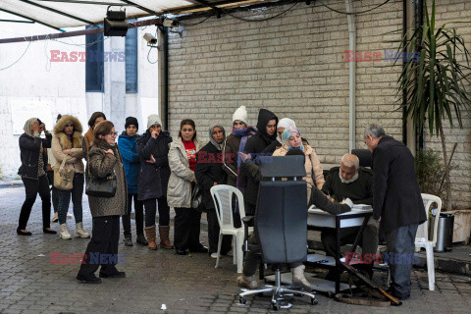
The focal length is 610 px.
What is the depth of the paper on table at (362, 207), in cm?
605.9
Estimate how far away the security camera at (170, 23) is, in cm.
1165.6
